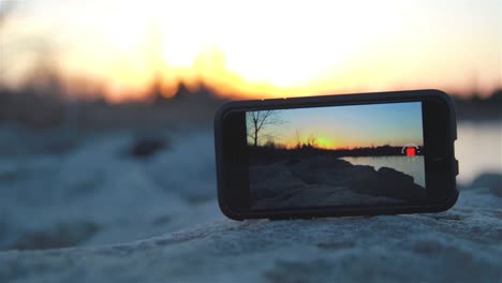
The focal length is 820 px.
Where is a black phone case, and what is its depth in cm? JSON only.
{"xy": [330, 102], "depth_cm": 50.2}
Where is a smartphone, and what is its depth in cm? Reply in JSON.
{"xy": [337, 154], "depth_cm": 50.6}
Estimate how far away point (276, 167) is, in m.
0.509
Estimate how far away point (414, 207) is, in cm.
49.9
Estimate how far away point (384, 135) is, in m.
0.510
